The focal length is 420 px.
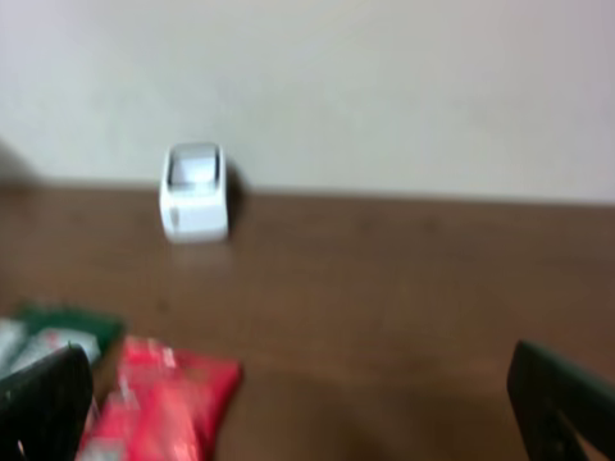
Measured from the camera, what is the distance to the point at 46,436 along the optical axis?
78mm

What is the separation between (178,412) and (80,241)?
0.357m

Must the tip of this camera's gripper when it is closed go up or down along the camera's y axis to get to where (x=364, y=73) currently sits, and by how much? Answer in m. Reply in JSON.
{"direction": "up", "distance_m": 0.246}

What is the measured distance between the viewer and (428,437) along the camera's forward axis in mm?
337

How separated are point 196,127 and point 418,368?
46.7 centimetres

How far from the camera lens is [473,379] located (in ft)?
1.246

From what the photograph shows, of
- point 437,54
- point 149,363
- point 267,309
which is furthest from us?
point 437,54

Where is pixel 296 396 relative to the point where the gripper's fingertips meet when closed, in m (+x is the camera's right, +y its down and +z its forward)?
(-0.006, 0.113, 0.275)

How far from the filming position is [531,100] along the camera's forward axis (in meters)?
0.556

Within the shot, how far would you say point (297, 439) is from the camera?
33.7cm

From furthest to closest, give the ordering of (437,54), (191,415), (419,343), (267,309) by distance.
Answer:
(437,54), (267,309), (419,343), (191,415)

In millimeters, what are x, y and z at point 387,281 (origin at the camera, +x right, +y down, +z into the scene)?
(93, 59, 491)

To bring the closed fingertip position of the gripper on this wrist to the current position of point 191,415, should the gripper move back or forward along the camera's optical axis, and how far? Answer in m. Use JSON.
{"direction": "forward", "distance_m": 0.225}

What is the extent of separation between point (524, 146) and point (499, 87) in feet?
0.316

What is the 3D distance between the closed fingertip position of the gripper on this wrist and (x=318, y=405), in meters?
0.292

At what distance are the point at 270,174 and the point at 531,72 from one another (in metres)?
0.385

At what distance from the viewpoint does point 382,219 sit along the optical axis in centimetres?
60.0

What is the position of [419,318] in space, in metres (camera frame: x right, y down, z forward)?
(0.118, 0.093, 0.443)

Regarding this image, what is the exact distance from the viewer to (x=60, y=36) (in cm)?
58.2

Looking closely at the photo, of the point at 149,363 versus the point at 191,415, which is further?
the point at 149,363

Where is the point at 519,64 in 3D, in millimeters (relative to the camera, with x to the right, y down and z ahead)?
(269, -211, 533)

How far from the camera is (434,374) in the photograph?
15.18 inches

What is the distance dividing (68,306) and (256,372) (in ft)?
0.783

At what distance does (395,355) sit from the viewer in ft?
1.326

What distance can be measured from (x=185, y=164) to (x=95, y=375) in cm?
30.6

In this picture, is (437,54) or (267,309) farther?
(437,54)

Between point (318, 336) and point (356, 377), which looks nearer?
point (356, 377)
